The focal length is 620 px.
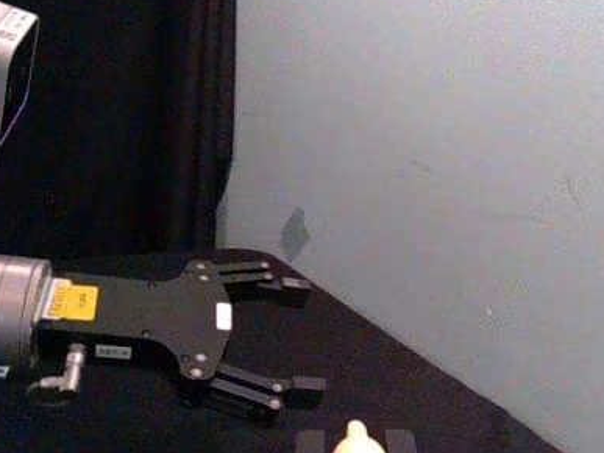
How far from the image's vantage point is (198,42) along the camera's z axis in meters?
0.892

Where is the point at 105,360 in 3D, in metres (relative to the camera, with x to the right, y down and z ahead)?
(-0.100, 0.069, 0.315)

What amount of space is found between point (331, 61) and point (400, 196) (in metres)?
0.192

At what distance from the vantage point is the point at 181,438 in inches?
17.21

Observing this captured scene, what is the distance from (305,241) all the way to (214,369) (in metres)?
0.494

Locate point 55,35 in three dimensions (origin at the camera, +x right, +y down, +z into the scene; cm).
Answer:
(-33.4, -25.9, 85.6)

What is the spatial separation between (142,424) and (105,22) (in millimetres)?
627

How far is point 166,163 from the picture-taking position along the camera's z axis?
37.06 inches

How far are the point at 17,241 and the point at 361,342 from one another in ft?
1.825

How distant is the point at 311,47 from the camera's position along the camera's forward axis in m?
0.752

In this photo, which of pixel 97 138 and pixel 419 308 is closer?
pixel 419 308

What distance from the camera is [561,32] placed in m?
0.465

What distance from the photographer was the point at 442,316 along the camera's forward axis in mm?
587

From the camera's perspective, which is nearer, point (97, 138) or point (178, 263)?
point (178, 263)

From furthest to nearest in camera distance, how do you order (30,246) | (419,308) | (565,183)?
(30,246) > (419,308) > (565,183)

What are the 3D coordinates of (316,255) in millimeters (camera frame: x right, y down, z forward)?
(18, 37, 771)

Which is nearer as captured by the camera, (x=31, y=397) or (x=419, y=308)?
(x=31, y=397)

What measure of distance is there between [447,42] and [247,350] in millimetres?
341

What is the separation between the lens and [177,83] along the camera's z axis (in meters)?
0.910

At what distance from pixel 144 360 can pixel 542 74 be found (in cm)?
36.8

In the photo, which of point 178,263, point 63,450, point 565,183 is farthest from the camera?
point 178,263

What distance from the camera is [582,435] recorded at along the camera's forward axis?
46.3 cm

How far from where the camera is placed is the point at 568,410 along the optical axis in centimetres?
47.3
